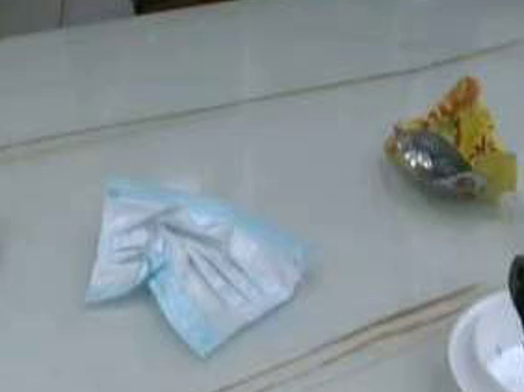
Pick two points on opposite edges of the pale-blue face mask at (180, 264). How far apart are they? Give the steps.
Actual size ≈ 13.0 cm
Edges: (102, 226), (271, 308)
Apparent size = √((271 − 102)² + (308 − 226)²) = 188 px
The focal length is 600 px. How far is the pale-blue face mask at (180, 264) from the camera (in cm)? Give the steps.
Distance from the camera = focal length × actual size ÷ apparent size = 600 × 13.0 ÷ 188 = 41.5 cm
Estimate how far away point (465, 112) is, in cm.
43.6
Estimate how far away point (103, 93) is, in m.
0.685
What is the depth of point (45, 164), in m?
0.567
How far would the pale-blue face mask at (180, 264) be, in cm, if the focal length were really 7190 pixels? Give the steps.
Distance from the camera = focal length × actual size ÷ apparent size = 7190 × 13.0 ÷ 188 = 497.2 cm
